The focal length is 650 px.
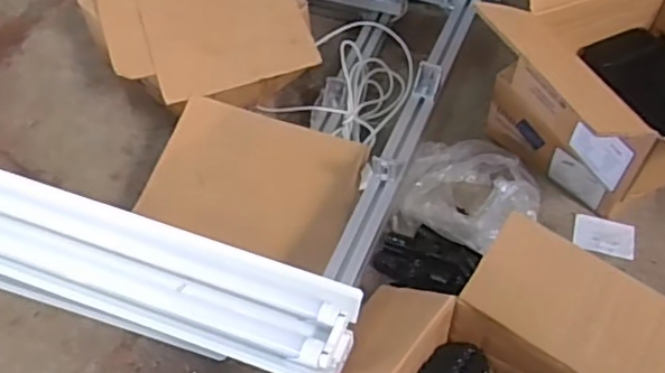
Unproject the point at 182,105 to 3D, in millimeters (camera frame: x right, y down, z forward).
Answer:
(-238, -129, 1097)

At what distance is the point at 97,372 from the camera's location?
2.949 ft

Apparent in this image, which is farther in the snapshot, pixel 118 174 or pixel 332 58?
pixel 332 58

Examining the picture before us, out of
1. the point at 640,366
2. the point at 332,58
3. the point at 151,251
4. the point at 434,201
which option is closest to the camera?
the point at 640,366

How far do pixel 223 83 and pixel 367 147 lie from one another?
0.870 feet

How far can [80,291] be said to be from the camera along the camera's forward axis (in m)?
0.794

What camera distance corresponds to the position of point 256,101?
120.3cm

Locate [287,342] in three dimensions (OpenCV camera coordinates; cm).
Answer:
(-4.6, 17.0, 71.3)

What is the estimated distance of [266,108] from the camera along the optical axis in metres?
1.224

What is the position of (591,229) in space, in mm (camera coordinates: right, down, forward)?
(422, 69, 1017)

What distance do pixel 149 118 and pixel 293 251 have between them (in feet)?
1.393

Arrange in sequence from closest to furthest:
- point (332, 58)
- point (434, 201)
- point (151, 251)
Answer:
point (151, 251), point (434, 201), point (332, 58)

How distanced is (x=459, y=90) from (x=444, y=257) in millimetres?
386

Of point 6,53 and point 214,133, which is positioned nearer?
point 214,133

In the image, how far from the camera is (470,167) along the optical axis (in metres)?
1.075

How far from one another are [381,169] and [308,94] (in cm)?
40.9

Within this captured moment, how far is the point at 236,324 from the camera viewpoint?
73.8 centimetres

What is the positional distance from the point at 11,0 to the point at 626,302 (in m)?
1.348

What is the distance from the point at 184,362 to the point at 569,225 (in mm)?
632

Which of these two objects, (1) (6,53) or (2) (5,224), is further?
(1) (6,53)

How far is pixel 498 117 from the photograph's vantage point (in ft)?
3.657

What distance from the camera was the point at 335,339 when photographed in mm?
703

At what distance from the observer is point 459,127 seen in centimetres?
120.1
